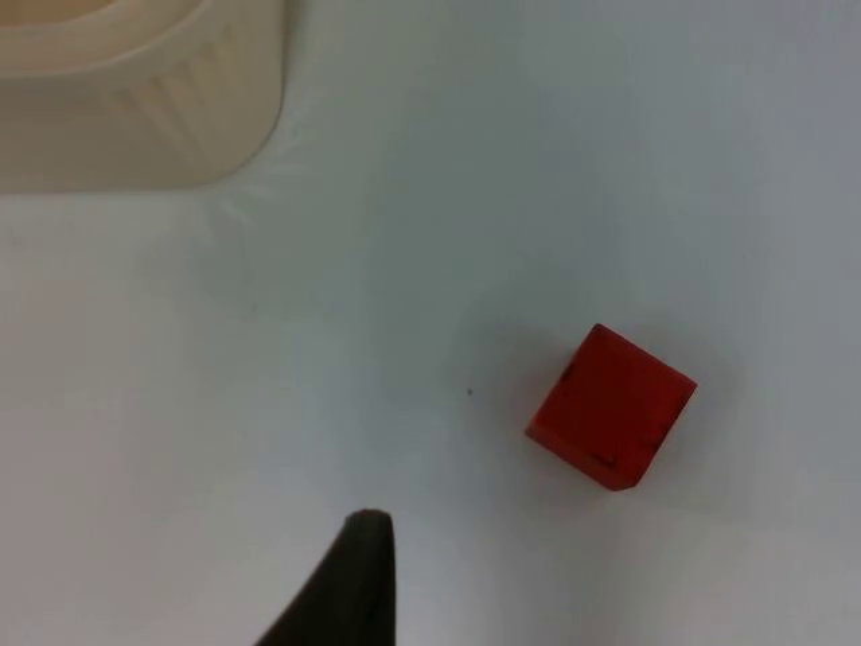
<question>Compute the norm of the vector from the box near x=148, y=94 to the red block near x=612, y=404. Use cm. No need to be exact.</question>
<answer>~22 cm.</answer>
